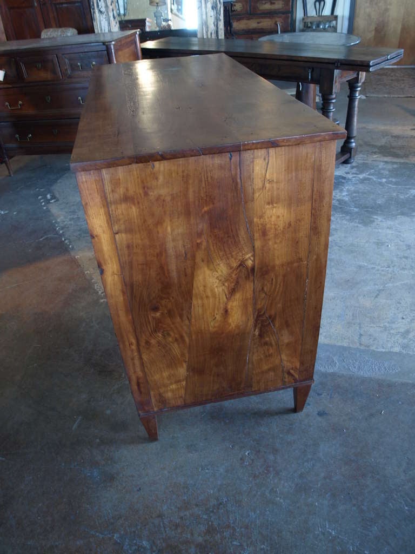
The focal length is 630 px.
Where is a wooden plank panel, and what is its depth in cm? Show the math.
Pixel: (158, 264)
Endpoints: (151, 164), (168, 406)
Apparent size = √((168 − 151)² + (406 − 164)²) = 243 px
Real size ≈ 58.7 cm
Depth = focal length × real size / apparent size = 630 × 58.7 / 243 = 152.2 cm
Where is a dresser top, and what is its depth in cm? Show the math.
Pixel: (188, 113)
Endpoints: (82, 116), (339, 127)
Apparent size = √((339 − 82)² + (127 − 116)²) = 257 px
Real size ≈ 67.6 cm
Depth = focal length × real size / apparent size = 630 × 67.6 / 257 = 165.7 cm
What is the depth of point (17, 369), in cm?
223.6
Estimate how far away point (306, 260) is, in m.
1.63
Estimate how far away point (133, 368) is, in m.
1.70
